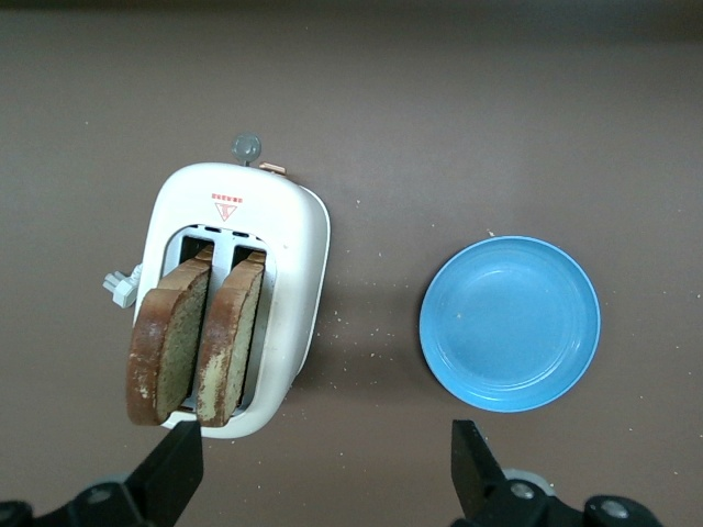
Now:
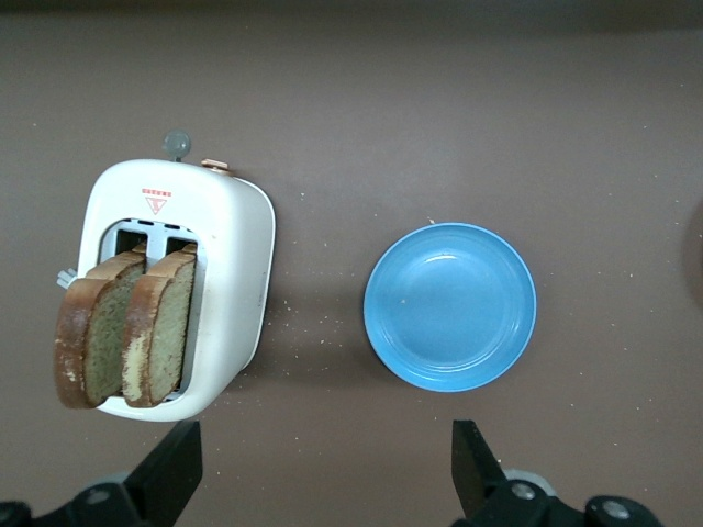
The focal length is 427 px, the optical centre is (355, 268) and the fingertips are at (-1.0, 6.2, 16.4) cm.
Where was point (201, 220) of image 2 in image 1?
[272, 228]
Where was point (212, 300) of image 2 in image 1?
[280, 313]
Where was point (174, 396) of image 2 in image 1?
[236, 413]
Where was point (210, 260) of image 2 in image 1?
[280, 271]
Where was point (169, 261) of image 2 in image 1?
[242, 272]
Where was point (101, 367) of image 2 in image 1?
[169, 382]
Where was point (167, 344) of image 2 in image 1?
[237, 359]
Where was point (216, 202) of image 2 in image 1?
[289, 210]
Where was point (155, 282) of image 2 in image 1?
[234, 296]
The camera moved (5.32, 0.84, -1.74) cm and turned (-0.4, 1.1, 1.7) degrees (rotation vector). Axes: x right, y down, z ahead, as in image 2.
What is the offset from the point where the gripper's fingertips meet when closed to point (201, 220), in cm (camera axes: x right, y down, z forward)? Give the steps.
In image 1: (272, 228)
Lens distortion: small
Corrected for the turn = (272, 228) rotated by (0.4, -1.1, -1.7) degrees = (262, 227)
Parallax in x = 262 − 201 = 61 px
Pixels from centre = 262 − 355 = -93 px
Depth = (focal length × move right − pixels from centre × move ahead) / parallax = (427 × 5.32 − (-93) × (-1.74)) / 61 = (2271.64 − 161.82) / 61 = 2109.82 / 61 = 34.6 cm
Right of the camera = (x − centre x) × depth / focal length = (201 − 355) × 34.6 / 427 = -12.5 cm
Down from the camera = (y − centre y) × depth / focal length = (220 − 268) × 34.6 / 427 = -3.9 cm
From the fingertips = (right, down, depth) − fingertips = (-12.5, -3.9, 34.6) − (-1.0, 6.2, 16.4) = (-11.5, -10.1, 18.2) cm
Between the fingers? no
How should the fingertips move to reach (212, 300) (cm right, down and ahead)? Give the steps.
In image 1: (280, 313)
Lens distortion: small
Corrected for the turn = (280, 313) rotated by (0.4, -1.1, -1.7) degrees = (273, 312)
Parallax in x = 273 − 212 = 61 px
Pixels from centre = 273 − 355 = -82 px
Depth = (focal length × move right − pixels from centre × move ahead) / parallax = (427 × 5.32 − (-82) × (-1.74)) / 61 = (2271.64 − 142.68) / 61 = 2128.96 / 61 = 34.9 cm
Right of the camera = (x − centre x) × depth / focal length = (212 − 355) × 34.9 / 427 = -11.7 cm
Down from the camera = (y − centre y) × depth / focal length = (300 − 268) × 34.9 / 427 = 2.6 cm
From the fingertips = (right, down, depth) − fingertips = (-11.7, 2.6, 34.9) − (-1.0, 6.2, 16.4) = (-10.7, -3.6, 18.5) cm
Between the fingers? no
